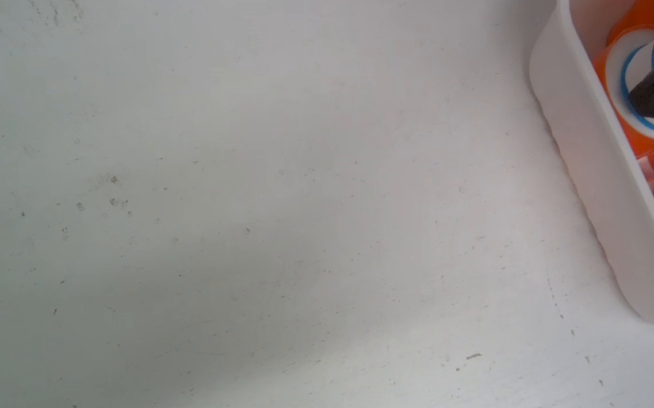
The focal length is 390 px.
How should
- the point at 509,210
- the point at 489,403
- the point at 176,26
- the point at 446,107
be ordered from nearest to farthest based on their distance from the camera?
the point at 489,403 → the point at 509,210 → the point at 446,107 → the point at 176,26

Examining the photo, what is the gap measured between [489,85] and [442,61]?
39 millimetres

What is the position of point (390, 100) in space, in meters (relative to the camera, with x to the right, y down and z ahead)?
(0.047, -0.070, 0.292)

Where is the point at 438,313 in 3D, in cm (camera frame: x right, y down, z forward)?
(7.5, 6.9, 24.9)

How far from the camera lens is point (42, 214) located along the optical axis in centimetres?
27.3

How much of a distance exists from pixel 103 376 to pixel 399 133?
0.248 m

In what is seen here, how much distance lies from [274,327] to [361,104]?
0.161m

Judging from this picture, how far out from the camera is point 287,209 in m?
0.271

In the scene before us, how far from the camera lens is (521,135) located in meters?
0.282

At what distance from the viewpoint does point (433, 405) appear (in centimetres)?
23.3

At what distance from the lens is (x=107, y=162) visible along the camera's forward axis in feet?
0.929

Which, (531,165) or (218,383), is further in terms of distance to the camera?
(531,165)

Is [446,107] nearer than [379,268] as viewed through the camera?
No

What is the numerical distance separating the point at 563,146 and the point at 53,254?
0.349 meters

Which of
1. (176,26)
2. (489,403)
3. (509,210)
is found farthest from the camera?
(176,26)

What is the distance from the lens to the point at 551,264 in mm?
257

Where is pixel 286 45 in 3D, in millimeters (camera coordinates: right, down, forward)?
(-29, -109, 306)

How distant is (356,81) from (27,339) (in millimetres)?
272

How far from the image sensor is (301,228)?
26.6cm

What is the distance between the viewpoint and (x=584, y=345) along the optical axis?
242 mm

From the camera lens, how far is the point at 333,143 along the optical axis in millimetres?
284

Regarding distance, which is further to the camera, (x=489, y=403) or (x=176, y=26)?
(x=176, y=26)

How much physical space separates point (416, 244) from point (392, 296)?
3.8 centimetres
